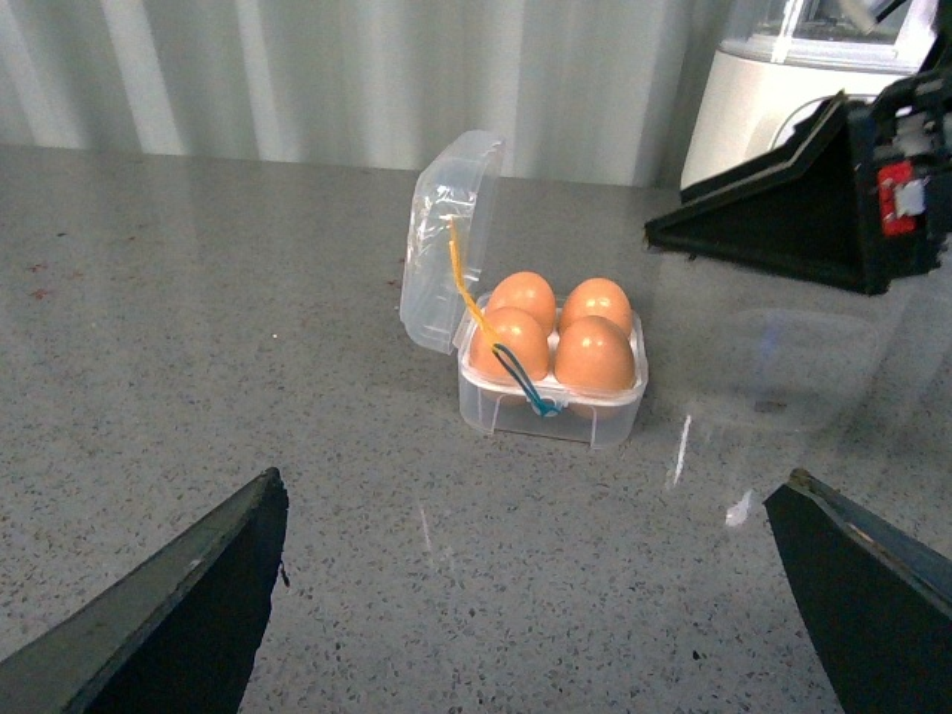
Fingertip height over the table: 12.8 cm
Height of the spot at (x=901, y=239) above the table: 13.7 cm
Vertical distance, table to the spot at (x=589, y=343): 5.4 cm
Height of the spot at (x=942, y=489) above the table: 0.0 cm
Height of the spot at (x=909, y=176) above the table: 15.6 cm
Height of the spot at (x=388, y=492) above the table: 0.0 cm
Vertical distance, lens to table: 20.1 cm
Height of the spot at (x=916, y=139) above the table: 16.6 cm
